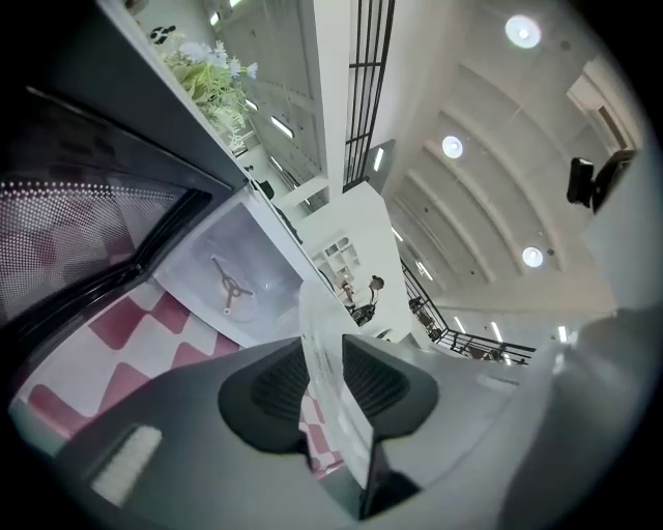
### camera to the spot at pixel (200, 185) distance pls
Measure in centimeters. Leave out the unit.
9.9

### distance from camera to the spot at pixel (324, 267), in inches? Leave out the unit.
125.9

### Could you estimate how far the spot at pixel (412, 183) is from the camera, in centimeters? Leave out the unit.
513.0

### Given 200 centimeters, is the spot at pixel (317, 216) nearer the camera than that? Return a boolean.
False

